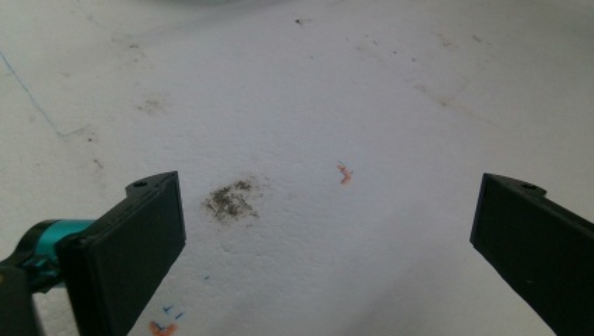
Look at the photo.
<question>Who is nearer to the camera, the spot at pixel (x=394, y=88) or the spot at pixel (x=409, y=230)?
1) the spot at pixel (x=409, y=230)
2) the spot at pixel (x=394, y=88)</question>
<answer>1</answer>
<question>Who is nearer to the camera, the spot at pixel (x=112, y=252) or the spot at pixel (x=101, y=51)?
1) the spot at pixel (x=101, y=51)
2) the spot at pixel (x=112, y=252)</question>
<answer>2</answer>
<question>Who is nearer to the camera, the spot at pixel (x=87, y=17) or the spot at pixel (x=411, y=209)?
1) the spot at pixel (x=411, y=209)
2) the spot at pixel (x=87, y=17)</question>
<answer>1</answer>
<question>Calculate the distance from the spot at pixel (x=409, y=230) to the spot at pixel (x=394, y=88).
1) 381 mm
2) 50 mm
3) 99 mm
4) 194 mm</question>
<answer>3</answer>
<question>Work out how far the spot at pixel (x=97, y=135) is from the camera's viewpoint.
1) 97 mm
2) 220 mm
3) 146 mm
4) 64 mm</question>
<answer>3</answer>
